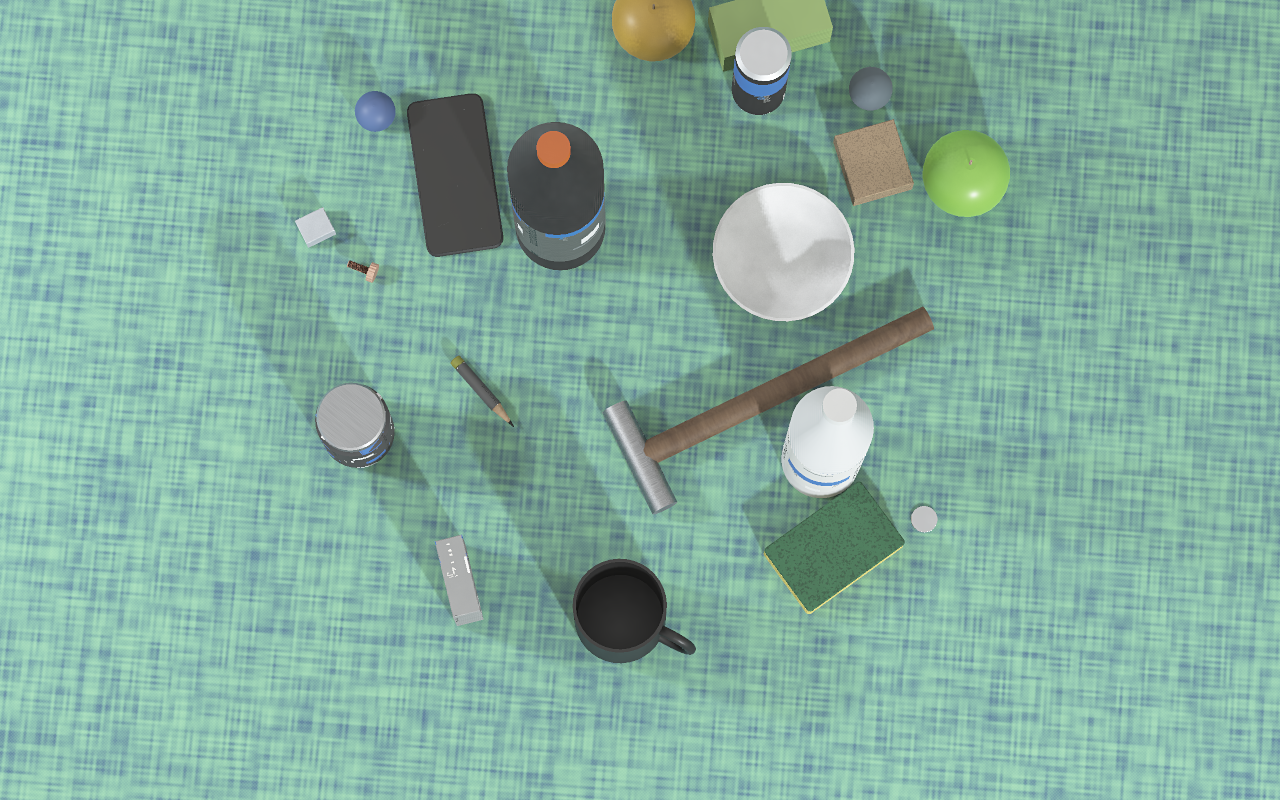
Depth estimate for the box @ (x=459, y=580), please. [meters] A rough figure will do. 3.2 m.
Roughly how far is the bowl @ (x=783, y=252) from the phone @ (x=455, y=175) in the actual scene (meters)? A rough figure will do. 0.3 m.
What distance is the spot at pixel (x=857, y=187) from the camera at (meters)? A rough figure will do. 3.3 m.
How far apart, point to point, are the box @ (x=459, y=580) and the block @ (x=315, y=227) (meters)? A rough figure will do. 0.4 m.
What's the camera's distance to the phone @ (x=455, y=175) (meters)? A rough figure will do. 3.3 m.
